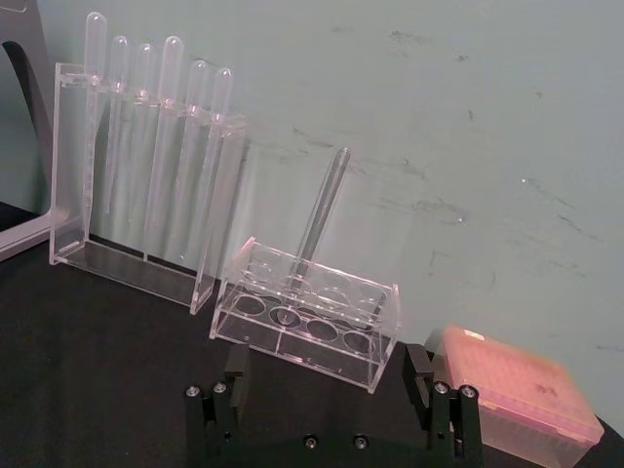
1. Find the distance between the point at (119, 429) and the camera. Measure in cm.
The point at (119, 429) sits about 24.4 cm away.
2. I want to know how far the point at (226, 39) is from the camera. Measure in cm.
Approximately 34.4 cm.
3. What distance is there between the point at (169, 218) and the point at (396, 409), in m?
Roughly 0.295 m.
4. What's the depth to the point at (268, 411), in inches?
It's 11.4 in away.
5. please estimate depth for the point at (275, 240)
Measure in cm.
40.6 cm from the camera.
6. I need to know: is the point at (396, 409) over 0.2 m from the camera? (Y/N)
Y.
